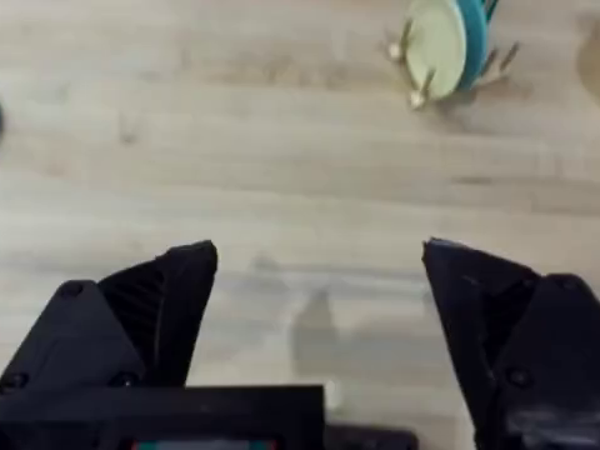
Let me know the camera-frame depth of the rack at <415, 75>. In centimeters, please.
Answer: 53.7
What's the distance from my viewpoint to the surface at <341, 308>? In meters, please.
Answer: 0.495
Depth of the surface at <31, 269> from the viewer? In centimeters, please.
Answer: 51.6
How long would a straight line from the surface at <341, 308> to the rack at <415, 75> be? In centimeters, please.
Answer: 28.6
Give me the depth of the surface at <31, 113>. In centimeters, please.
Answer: 55.7
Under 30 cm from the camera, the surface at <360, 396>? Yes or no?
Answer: no
